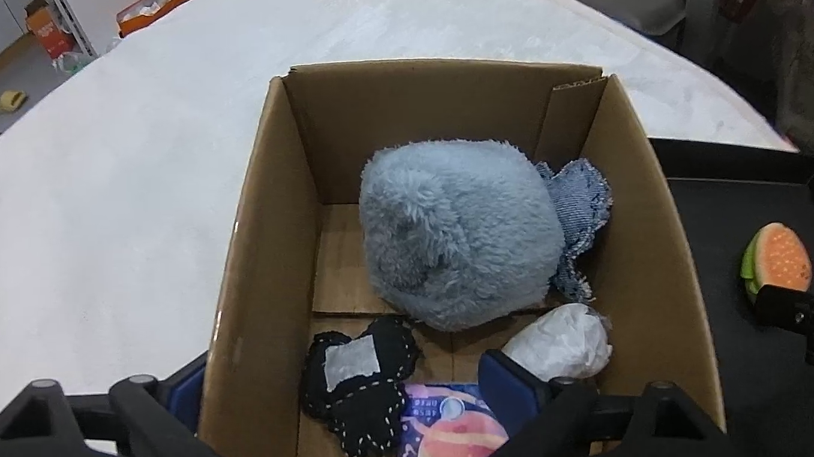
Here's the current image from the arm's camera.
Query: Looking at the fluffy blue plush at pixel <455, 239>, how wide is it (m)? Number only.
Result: 0.084
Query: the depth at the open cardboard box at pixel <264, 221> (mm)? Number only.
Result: 161
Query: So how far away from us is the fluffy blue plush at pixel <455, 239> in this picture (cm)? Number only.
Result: 15.6
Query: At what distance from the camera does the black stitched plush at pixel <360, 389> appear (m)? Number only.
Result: 0.173
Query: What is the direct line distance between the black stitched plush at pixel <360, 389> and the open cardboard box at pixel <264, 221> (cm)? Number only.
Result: 7.6
